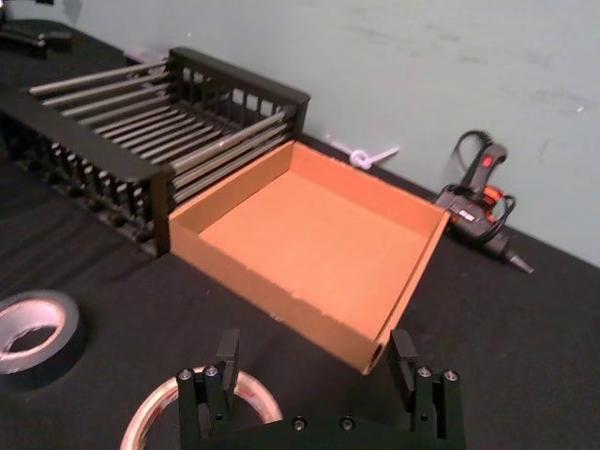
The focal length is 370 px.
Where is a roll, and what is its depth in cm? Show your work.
Pixel: (34, 309)
Opposite edges: (42, 291), (42, 385)
Size in the image = 385 - 291 = 94 px
True size ~ 6.1 cm
Depth = focal length * true size / size in the image = 370 * 6.1 / 94 = 24.0 cm
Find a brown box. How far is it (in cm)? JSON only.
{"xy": [325, 246], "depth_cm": 36.8}
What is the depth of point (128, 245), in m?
0.326
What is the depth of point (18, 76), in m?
0.547
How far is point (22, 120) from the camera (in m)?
0.293
